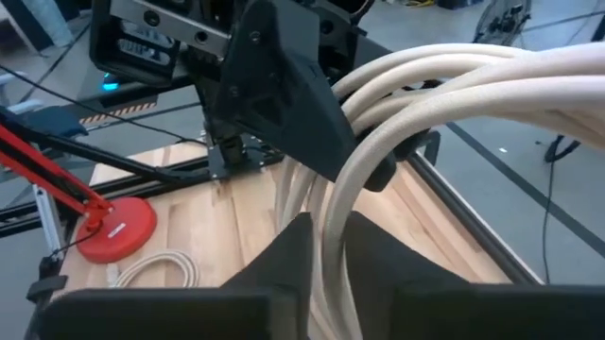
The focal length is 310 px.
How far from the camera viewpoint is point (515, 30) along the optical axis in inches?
100.90

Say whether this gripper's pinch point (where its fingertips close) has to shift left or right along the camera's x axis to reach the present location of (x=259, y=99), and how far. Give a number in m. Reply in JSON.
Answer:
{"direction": "left", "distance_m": 0.029}

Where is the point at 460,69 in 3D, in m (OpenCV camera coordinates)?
(0.047, -0.030, 0.089)

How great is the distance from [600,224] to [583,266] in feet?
0.96

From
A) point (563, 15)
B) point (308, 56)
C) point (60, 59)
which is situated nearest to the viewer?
point (308, 56)

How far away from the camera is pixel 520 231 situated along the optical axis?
144.9cm

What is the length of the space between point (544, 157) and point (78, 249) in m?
2.23

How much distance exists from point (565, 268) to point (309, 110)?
1.70m

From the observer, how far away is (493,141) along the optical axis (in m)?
1.94

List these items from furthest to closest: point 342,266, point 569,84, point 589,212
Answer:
point 589,212
point 342,266
point 569,84

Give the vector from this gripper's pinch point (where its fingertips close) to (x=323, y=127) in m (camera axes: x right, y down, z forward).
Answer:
(-0.003, -0.034, -0.006)

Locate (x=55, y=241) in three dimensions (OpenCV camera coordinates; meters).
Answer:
(-0.464, 0.131, 0.575)

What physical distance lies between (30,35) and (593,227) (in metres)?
5.69

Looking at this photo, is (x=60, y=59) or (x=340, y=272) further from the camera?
(x=60, y=59)

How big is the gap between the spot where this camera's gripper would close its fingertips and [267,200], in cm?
53.2

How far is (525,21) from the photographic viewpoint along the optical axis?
2538 millimetres

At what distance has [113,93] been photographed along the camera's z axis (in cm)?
96.2

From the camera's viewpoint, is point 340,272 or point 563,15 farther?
point 563,15

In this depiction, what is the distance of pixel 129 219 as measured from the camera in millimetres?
601

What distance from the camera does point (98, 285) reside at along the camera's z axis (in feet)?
1.73

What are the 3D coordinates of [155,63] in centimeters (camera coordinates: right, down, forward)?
(-7.0, -5.3, 14.8)

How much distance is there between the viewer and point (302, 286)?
0.06 metres

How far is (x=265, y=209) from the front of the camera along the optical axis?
619mm

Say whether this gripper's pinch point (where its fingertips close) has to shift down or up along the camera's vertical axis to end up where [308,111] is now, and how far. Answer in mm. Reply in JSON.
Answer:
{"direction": "up", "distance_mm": 40}

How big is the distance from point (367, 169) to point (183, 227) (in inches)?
23.04

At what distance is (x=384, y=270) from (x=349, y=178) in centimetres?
3.0

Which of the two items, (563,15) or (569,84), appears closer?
(569,84)
